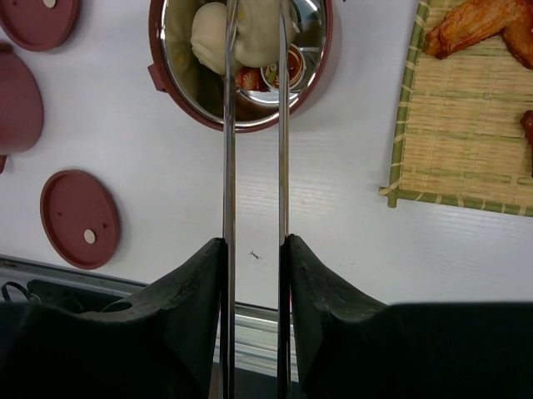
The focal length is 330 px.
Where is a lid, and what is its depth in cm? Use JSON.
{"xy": [78, 211], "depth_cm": 46.5}
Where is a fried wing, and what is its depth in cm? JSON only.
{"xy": [476, 20], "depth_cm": 24.3}
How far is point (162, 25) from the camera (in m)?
0.262
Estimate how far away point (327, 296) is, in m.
0.081
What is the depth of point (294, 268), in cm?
10.7
